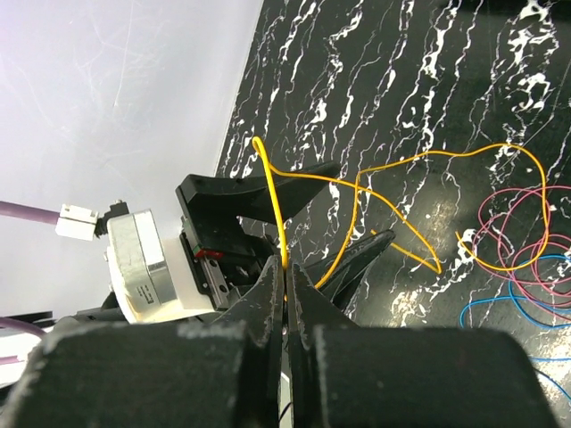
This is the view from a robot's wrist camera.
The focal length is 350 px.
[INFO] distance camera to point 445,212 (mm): 455
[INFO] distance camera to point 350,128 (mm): 556
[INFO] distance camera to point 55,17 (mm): 543
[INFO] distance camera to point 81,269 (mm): 740
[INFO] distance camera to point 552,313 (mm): 375
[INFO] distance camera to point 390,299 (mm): 502
